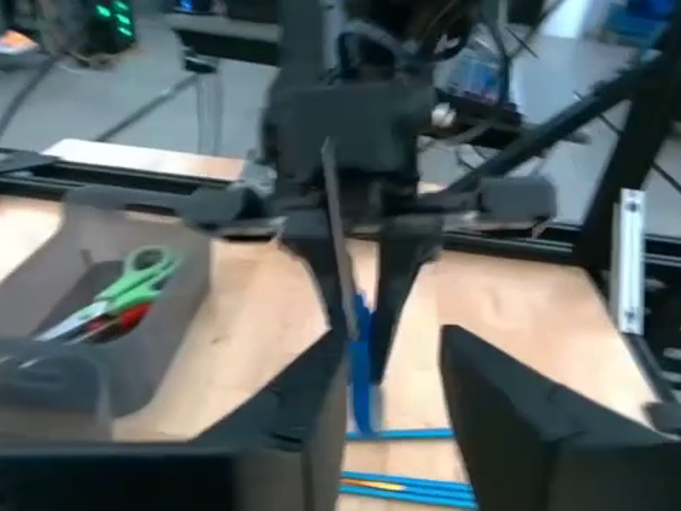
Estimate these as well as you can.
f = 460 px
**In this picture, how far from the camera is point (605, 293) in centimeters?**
49.9 cm.

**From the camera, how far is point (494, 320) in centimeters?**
45.0 cm.

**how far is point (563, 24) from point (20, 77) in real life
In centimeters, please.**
482.2 cm.

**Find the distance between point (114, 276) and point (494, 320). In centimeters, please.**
37.6 cm.

